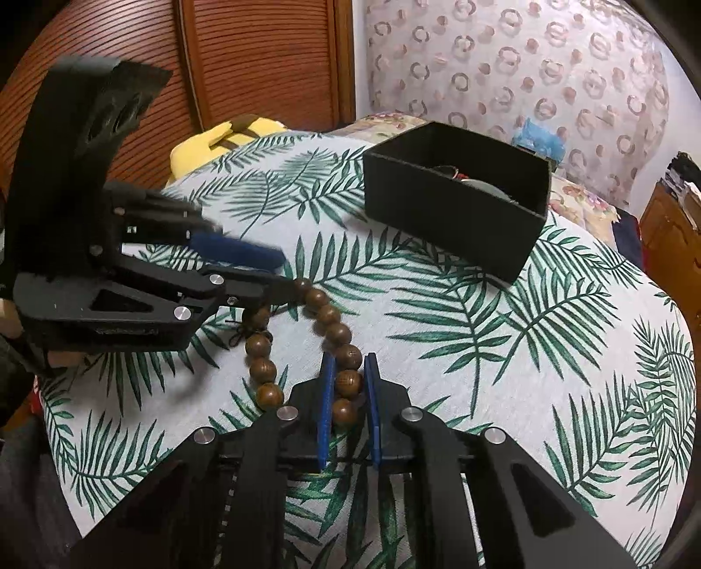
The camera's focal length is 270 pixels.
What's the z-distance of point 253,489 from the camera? about 4.8 centimetres
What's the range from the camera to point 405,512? about 8.7 centimetres
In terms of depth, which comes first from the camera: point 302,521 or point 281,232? point 302,521
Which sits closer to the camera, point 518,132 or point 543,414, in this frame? point 543,414
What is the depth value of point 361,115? about 197.2 centimetres
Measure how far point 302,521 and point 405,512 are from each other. about 4.5 centimetres
